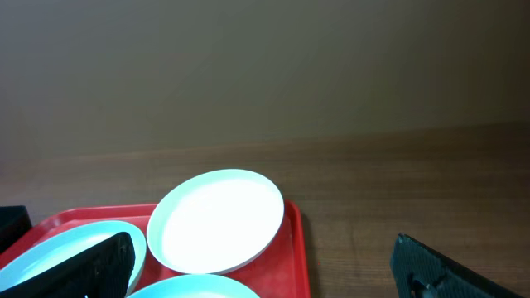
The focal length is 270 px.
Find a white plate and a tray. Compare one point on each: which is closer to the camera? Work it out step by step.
White plate: pixel (216, 219), depth ≈ 39.3 cm
Tray: pixel (273, 276), depth ≈ 29.8 cm
Comparison: 29.8 < 39.3
Closer: tray
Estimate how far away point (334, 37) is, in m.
0.515
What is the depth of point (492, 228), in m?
0.321
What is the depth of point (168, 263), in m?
0.318
